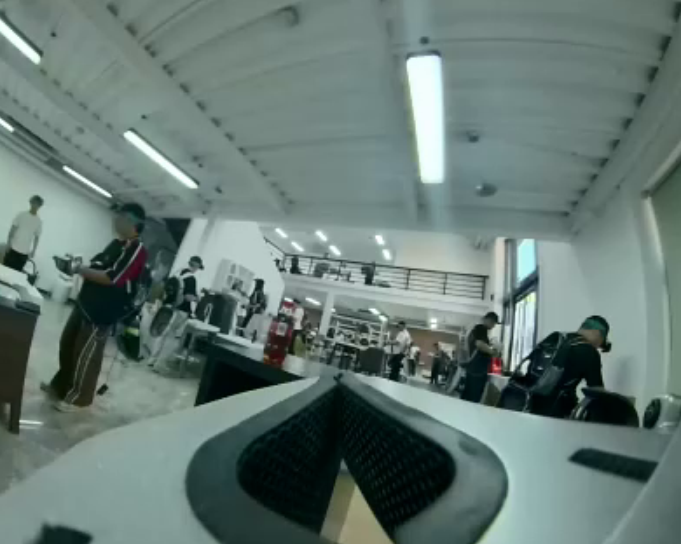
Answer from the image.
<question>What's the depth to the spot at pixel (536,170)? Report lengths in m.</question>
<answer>Around 2.05m.</answer>
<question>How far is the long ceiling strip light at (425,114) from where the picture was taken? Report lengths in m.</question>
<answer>1.47m or so.</answer>
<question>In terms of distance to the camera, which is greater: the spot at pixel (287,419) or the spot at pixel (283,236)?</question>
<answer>The spot at pixel (283,236).</answer>
